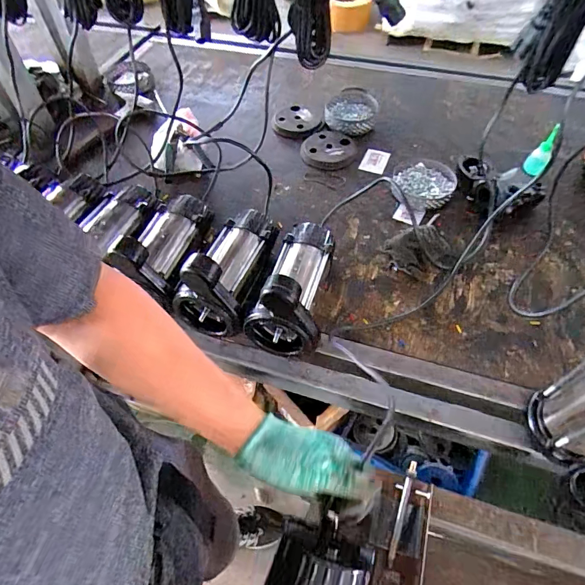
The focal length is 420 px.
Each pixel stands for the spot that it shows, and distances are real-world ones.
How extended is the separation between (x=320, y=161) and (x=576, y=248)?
0.56 meters

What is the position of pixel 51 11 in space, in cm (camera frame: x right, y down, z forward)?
(-57.3, -66.7, 98.9)

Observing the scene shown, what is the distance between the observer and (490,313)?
74.2cm

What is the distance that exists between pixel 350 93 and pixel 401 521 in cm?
101.1

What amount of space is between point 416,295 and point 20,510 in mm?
663

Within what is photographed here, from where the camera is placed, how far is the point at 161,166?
95.5 centimetres

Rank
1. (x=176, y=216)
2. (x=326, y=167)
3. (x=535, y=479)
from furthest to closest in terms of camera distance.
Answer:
1. (x=535, y=479)
2. (x=326, y=167)
3. (x=176, y=216)

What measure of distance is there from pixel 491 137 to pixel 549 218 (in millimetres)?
406

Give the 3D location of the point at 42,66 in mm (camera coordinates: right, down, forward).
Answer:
(-665, -601, 1107)

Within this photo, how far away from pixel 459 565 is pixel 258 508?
0.70 m

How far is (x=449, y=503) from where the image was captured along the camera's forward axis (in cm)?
56.6

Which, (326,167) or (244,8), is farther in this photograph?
(326,167)

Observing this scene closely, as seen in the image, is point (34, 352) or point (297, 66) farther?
point (297, 66)

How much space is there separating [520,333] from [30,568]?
73.0 centimetres

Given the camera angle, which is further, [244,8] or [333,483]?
[244,8]

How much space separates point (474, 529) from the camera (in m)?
0.55

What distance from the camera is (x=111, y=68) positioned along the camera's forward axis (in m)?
1.22

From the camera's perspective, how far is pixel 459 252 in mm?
806

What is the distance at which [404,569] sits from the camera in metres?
0.51

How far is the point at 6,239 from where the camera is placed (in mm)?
295

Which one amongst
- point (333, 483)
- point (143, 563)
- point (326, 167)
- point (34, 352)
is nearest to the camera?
point (34, 352)

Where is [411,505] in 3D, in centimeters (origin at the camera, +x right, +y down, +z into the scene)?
(15.7, 27.9, 54.6)

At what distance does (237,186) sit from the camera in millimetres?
932
